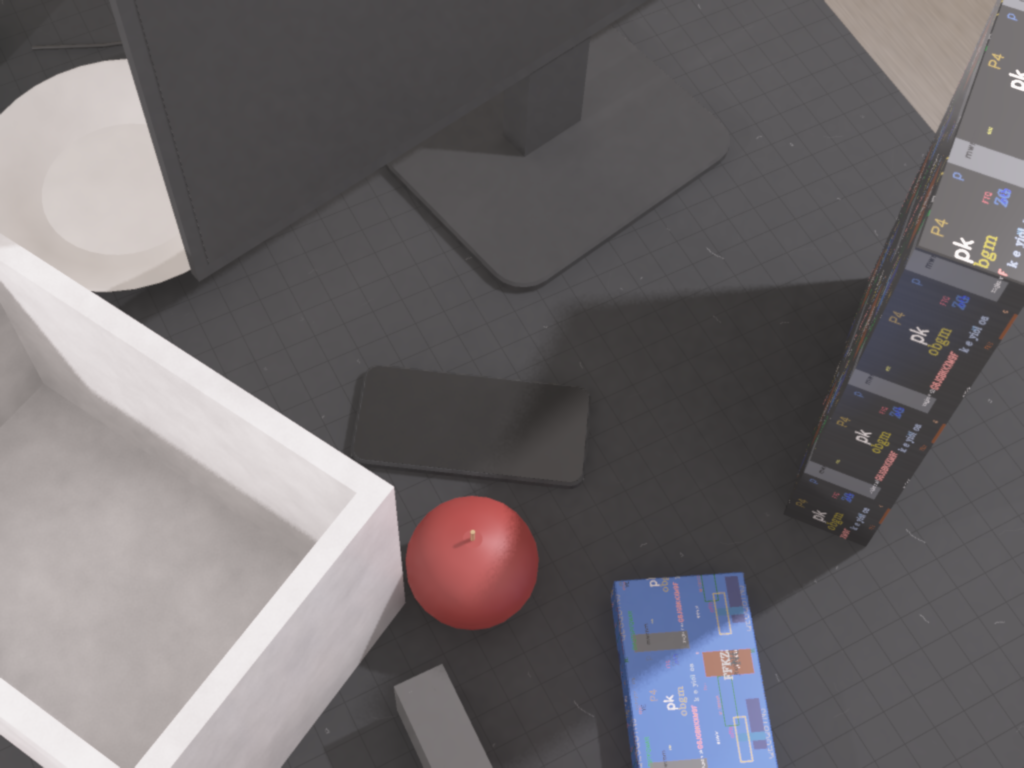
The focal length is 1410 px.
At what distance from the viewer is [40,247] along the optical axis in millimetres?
975

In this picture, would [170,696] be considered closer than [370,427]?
Yes

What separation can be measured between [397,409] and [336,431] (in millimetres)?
43

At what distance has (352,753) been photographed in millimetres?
824

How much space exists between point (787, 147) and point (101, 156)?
0.506 meters

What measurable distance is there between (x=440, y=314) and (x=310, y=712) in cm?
29.4

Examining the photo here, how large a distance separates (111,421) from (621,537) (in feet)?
1.100

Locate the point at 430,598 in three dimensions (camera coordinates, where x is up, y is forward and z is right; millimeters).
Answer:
(-125, 818, -47)

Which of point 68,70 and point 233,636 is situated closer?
point 233,636

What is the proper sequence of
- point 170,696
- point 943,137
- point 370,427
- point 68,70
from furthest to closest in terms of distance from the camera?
point 68,70 > point 370,427 > point 170,696 > point 943,137

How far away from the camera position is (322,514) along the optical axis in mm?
784

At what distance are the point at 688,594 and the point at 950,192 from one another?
30.7cm

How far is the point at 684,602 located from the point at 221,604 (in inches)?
11.12

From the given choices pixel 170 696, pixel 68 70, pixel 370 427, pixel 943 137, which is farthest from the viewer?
pixel 68 70

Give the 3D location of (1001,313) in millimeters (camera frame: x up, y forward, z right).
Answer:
(33, 656, 228)

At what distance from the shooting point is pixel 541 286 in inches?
38.69

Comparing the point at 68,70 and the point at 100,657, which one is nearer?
the point at 100,657

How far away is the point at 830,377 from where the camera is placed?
958mm

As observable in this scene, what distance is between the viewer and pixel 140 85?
0.691 meters

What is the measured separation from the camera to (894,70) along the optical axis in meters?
2.208

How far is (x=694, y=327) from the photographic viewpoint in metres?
0.974

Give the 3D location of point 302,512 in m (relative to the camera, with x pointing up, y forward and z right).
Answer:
(-0.073, 0.804, -0.120)

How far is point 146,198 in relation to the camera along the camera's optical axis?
1.007 meters
